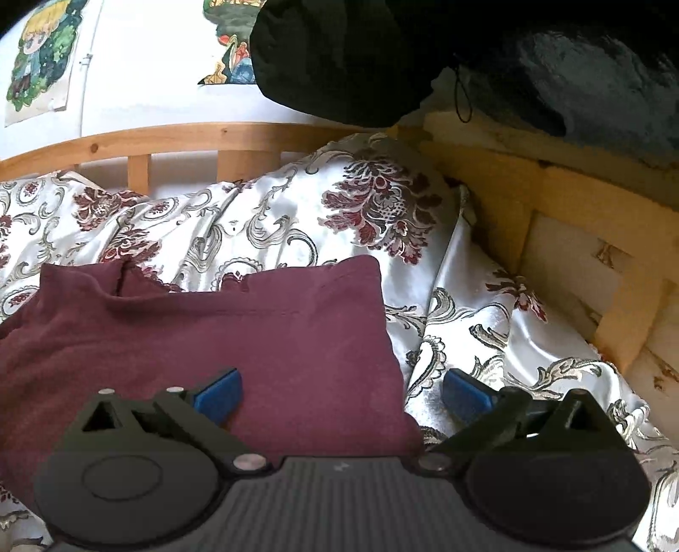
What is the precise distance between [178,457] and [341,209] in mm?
334

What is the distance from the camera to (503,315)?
0.212 meters

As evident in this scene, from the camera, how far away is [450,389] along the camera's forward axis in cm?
12.3

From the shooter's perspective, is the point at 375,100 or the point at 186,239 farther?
the point at 186,239

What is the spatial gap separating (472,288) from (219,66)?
0.616 meters

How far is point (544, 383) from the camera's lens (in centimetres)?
19.2

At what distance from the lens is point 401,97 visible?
0.989ft

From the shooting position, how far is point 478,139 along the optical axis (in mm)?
384

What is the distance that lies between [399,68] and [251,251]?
0.265m

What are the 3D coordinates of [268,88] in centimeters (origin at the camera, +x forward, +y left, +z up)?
(31.9, 9.1, 25.3)

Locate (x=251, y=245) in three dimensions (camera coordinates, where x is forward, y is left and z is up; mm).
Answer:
(358, 108, 59)

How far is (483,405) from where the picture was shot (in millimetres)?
95

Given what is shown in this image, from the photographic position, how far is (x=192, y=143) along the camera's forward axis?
1.585ft

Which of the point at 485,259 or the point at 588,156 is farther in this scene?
the point at 485,259

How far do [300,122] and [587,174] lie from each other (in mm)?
527

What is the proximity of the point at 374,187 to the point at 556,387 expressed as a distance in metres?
0.304

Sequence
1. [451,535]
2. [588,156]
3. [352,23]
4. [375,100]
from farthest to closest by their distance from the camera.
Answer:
[375,100] → [352,23] → [588,156] → [451,535]

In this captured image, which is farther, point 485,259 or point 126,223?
point 126,223

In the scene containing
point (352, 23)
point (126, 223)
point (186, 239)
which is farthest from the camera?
point (126, 223)

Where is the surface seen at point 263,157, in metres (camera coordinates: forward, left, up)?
(0.527, 0.146, 0.251)

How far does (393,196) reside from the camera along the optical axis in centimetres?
37.1

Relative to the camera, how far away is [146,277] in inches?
12.00

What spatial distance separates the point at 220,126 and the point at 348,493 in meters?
0.593
